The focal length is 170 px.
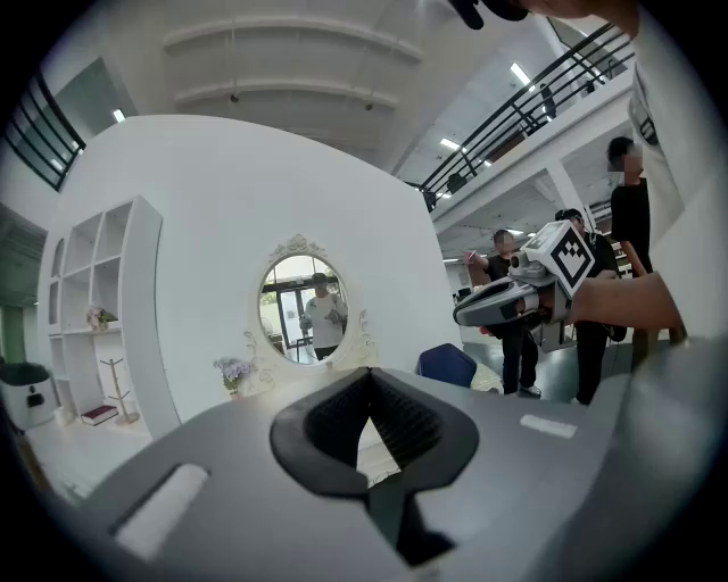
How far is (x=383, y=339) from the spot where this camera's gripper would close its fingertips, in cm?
89.8

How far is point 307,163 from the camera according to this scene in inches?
38.17

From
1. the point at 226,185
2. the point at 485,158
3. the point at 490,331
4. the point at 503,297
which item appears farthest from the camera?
the point at 485,158

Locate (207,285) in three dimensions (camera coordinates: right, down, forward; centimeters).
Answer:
(-77.3, -1.3, 66.0)

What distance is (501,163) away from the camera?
6.055 feet

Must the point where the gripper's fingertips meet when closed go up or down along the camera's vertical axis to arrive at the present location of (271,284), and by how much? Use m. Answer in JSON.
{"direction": "up", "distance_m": 0.073}

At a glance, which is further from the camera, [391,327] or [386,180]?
[386,180]

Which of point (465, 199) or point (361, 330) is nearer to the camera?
point (361, 330)

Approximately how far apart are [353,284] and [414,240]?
600mm

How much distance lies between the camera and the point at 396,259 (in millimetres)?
1103

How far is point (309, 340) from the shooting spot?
82.8 centimetres

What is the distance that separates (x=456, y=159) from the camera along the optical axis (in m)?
3.023

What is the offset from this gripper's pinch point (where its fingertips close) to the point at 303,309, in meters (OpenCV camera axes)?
(-0.332, 0.055, 0.735)

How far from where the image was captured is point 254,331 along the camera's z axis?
71.4 cm

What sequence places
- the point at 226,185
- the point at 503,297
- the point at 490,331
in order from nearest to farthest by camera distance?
the point at 503,297
the point at 490,331
the point at 226,185

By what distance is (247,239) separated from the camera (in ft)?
2.504

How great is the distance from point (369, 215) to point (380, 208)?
123 mm

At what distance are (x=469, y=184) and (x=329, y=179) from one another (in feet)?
9.660

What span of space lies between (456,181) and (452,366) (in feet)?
13.298

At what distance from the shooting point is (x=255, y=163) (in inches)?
32.64

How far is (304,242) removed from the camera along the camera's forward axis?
0.857 m

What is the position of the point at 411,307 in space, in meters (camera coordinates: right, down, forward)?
(0.289, 0.122, 1.088)

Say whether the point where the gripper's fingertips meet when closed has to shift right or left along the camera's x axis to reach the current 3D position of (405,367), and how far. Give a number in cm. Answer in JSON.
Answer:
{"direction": "right", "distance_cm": 23.5}

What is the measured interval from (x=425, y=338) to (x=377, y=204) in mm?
984

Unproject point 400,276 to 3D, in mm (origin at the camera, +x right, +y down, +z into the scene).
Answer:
(223, -77, 1094)

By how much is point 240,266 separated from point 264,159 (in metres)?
0.736
